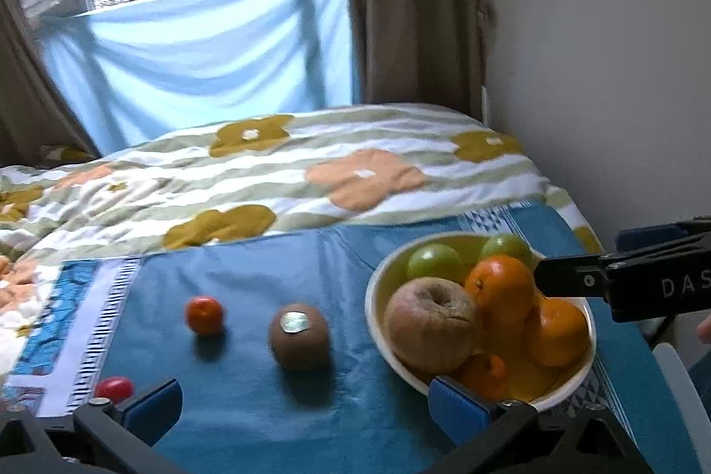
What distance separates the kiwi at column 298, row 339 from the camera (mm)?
288 mm.
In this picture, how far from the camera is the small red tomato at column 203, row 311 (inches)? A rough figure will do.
13 in.
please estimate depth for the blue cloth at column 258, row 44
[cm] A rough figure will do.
131 cm.
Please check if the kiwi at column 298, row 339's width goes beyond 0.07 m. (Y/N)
N.
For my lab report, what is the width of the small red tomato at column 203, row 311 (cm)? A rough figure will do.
3 cm.
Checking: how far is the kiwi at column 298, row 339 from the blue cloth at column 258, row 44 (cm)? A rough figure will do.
147 cm.
